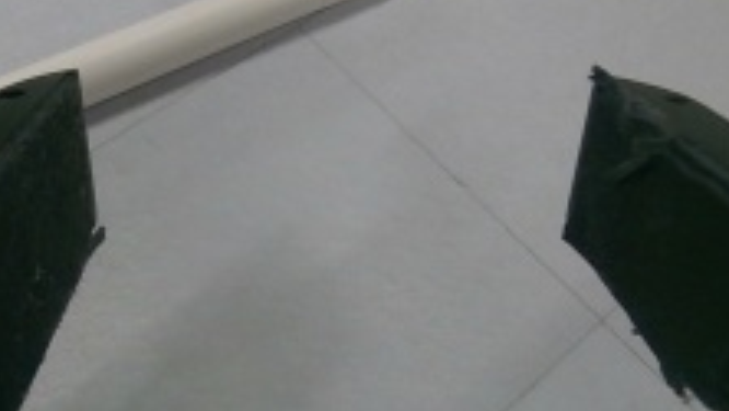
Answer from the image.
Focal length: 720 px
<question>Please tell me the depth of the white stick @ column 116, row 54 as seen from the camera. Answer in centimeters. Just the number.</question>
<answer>14.8</answer>
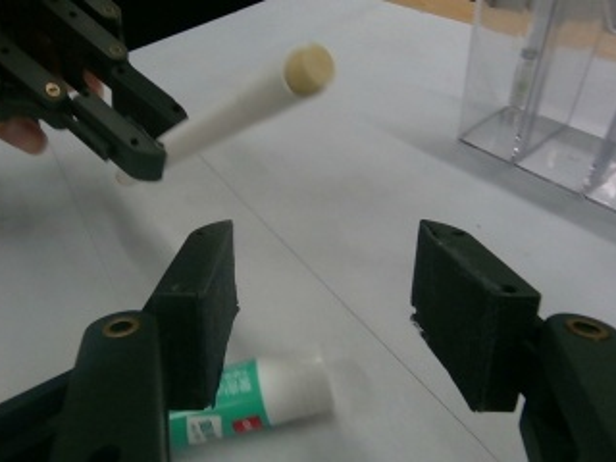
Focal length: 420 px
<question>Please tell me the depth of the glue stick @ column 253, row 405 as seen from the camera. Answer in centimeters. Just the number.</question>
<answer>15.1</answer>
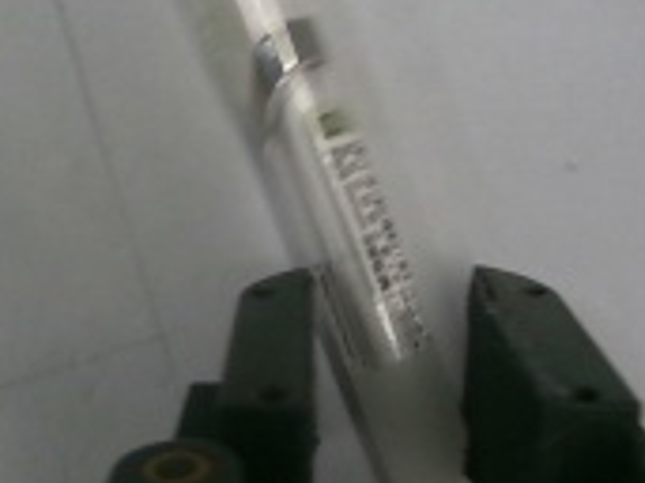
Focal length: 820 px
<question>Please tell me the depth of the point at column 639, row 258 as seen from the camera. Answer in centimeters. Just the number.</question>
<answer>11.2</answer>
